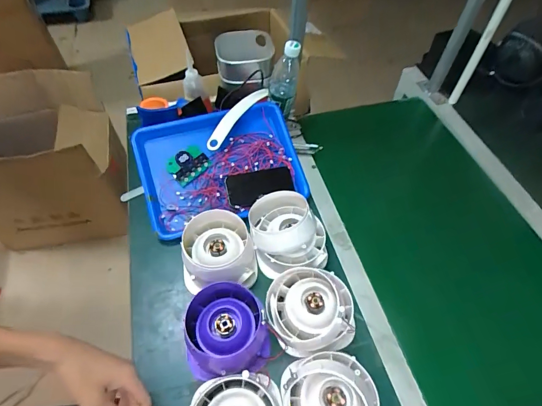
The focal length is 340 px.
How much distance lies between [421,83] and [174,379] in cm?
99.4

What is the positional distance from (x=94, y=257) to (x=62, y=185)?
0.502 meters

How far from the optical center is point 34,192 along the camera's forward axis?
117.1 cm

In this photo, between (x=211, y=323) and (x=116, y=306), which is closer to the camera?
(x=211, y=323)

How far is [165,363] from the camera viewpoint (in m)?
0.563

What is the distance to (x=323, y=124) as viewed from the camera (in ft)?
2.874

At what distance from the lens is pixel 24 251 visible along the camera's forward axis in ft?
4.898

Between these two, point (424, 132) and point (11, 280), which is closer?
point (424, 132)

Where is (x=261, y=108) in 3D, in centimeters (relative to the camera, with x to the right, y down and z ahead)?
(-2.1, -21.6, 77.2)

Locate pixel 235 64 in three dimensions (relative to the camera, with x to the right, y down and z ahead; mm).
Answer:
(-83, -323, 785)

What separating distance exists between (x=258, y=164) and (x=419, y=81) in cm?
59.7

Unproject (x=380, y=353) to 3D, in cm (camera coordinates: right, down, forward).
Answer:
(18.6, 25.6, 57.5)

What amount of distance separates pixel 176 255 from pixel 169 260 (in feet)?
0.054

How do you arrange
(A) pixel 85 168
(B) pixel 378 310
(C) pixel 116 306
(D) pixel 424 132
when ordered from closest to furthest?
(B) pixel 378 310, (D) pixel 424 132, (A) pixel 85 168, (C) pixel 116 306

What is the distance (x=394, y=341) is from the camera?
579 millimetres

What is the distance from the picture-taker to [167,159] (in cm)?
72.6

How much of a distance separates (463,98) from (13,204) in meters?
1.503

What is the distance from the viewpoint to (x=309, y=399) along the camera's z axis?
0.472 meters

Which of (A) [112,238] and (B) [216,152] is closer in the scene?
(B) [216,152]

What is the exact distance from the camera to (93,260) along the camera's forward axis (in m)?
1.553

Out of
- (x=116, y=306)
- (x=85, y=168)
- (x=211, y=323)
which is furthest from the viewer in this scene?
(x=116, y=306)

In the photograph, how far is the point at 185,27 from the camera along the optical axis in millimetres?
1268

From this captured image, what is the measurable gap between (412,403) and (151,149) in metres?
0.667
